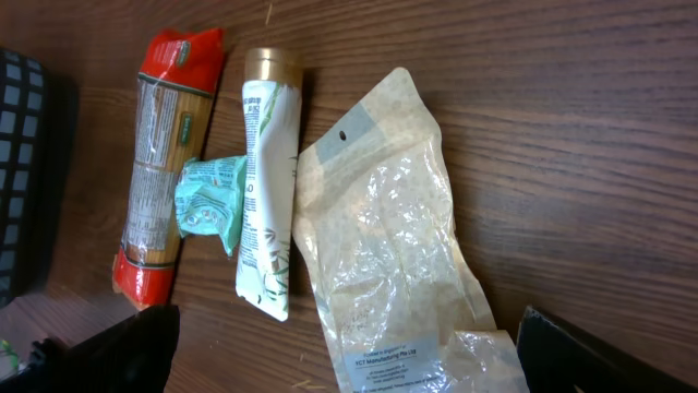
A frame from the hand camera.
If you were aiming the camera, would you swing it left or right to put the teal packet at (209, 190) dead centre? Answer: left
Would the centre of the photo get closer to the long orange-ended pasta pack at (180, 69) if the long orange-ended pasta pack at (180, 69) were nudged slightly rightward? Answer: yes
